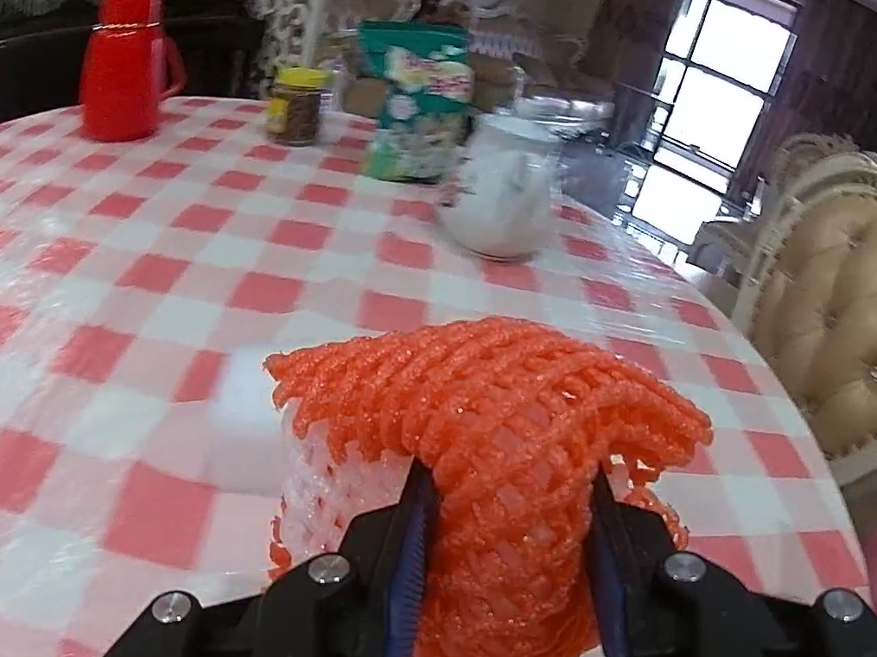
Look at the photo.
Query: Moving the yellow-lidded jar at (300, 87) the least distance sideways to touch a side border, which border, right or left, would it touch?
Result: Left.
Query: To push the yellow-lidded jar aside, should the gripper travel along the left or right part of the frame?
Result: Left.
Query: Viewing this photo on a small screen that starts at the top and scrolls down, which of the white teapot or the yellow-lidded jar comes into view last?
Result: The white teapot.
